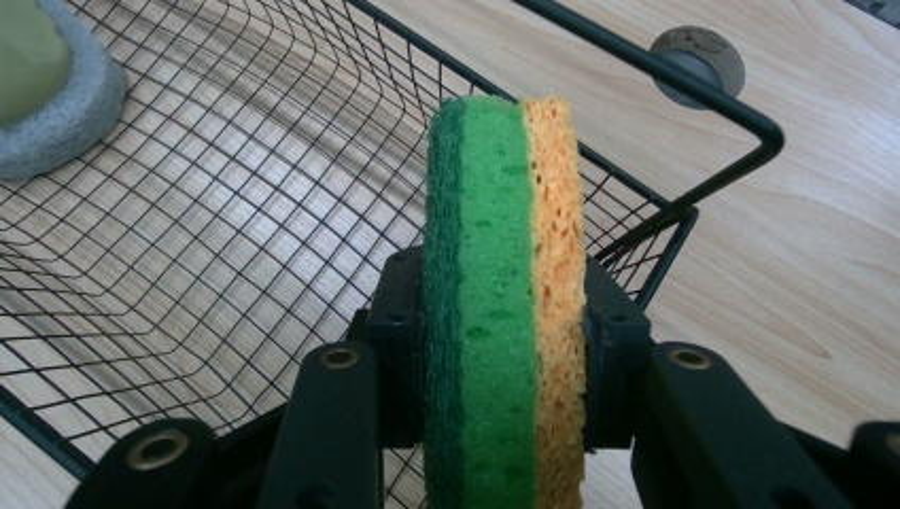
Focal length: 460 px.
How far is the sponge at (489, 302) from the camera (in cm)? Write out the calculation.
True size ≈ 2.8 cm
Edge pixels: (423, 302), (586, 302)
Apparent size = 586 - 423 = 163 px
Distance from the camera = focal length · true size / apparent size = 460 · 2.8 / 163 = 7.9 cm
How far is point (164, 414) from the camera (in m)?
0.181
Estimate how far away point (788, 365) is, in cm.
19.4
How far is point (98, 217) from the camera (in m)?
0.201
